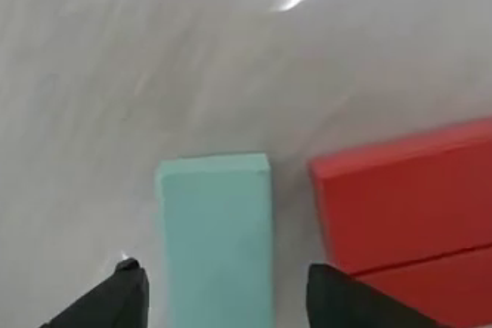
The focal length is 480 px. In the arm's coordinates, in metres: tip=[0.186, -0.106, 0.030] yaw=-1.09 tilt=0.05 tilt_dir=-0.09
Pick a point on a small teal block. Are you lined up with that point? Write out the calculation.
Small teal block: at (213, 188)
Spot straight below the gripper: (221, 246)
Offset right in the picture ≈ -0.002 m
Offset up in the picture ≈ 0.016 m
Picture right, in the arm's axes = (cos(yaw), sin(yaw)) = (cos(-1.09), sin(-1.09)) = (0.462, -0.887)
Picture up, in the arm's axes = (-sin(yaw), cos(yaw)) = (0.887, 0.462)
Move = offset right × picture right + offset up × picture up = -0.002 × (0.462, -0.887) + 0.016 × (0.887, 0.462) = (0.013, 0.009) m
New position = tip + move = (0.186, -0.106) + (0.013, 0.009) = (0.199, -0.097) m
Distance to move = √(0.013² + 0.009²) = 0.016 m
Lined up (within 0.02 m)? 0.016 < 0.02, so yes
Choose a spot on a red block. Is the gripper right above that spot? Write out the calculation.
Red block: at (433, 194)
Spot straight below the gripper: (221, 246)
Offset right in the picture ≈ 0.056 m
Offset up in the picture ≈ 0.014 m
Picture right, in the arm's axes = (cos(yaw), sin(yaw)) = (cos(-1.09), sin(-1.09)) = (0.462, -0.887)
Picture up, in the arm's axes = (-sin(yaw), cos(yaw)) = (0.887, 0.462)
Move = offset right × picture right + offset up × picture up = 0.056 × (0.462, -0.887) + 0.014 × (0.887, 0.462) = (0.038, -0.043) m
New position = tip + move = (0.186, -0.106) + (0.038, -0.043) = (0.224, -0.149) m
Distance to move = √(0.038² + (-0.043)²) = 0.057 m
Lined up (within 0.02 m)? 0.057 ≥ 0.02, so no
